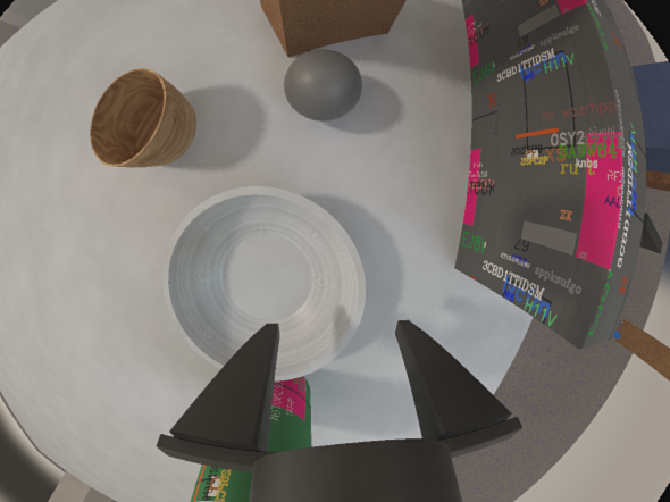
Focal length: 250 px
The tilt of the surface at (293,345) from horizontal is 47 degrees.
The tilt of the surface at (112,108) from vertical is 2 degrees.
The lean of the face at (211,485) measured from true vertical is 0 degrees.
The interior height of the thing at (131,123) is 43 millimetres.
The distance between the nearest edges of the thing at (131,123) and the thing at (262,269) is 40 millimetres.
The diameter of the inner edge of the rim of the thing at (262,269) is 109 millimetres.
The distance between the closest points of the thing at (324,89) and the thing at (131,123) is 57 millimetres.
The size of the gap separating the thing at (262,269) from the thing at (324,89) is 43 millimetres.
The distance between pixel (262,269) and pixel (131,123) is 142 millimetres.
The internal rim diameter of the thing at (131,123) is 54 millimetres.
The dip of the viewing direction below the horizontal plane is 76 degrees.
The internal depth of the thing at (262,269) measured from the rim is 31 millimetres.
